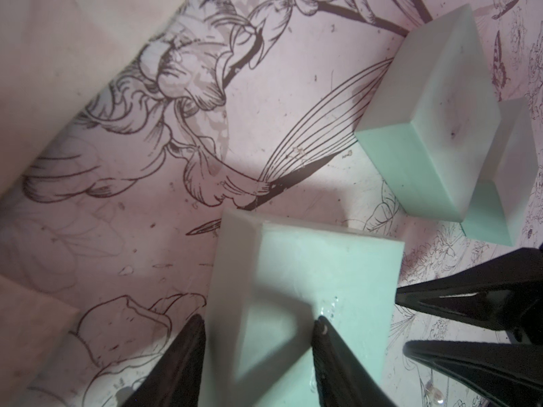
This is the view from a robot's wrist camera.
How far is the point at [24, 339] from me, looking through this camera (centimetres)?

about 6.7 centimetres

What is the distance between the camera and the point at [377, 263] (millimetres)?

about 115 millimetres

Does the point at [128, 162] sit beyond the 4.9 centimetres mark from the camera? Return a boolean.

true

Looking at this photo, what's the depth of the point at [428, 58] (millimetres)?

about 136 millimetres

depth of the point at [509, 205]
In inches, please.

about 8.3 inches

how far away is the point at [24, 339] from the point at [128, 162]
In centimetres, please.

about 6.1 centimetres

